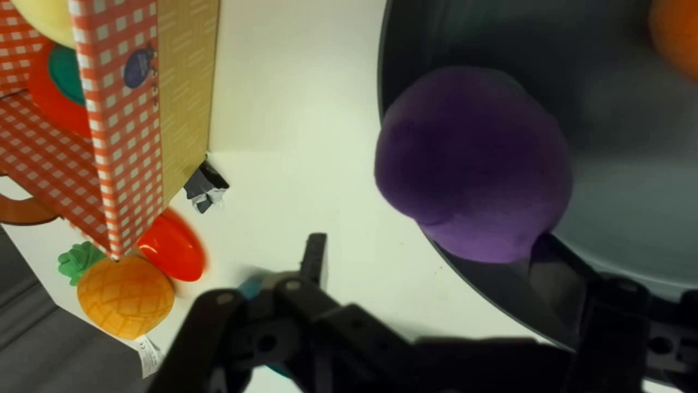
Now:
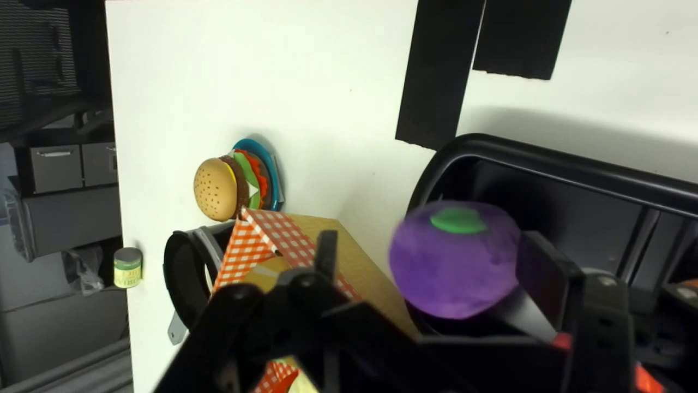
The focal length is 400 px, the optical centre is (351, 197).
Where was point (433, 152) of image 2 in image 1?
out of view
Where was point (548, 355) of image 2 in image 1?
on the gripper
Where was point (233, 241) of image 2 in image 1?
out of view
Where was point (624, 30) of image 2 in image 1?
out of view
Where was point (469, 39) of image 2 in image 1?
out of view
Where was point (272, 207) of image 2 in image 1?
out of view
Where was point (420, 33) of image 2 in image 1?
out of view
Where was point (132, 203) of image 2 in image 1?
out of view
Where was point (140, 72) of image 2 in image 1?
out of view
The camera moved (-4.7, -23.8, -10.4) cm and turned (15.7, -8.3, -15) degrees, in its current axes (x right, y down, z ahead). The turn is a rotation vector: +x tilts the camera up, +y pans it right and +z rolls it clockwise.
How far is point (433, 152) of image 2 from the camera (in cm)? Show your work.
Match in image 1: out of view, so can't triangulate
Depth ≈ 29.3 cm
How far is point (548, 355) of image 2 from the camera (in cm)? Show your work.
Match in image 1: it moves with the camera, so can't triangulate
Depth ≈ 9.2 cm
